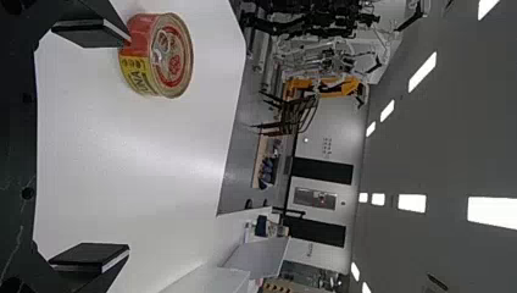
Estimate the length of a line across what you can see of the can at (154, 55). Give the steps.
Real span ≈ 7.6 cm
Edge pixels: (118, 55), (193, 55)
Span in pixels = 193 − 118 = 75 px
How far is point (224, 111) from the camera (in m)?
0.51
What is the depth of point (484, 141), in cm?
290.0
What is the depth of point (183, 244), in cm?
41.5
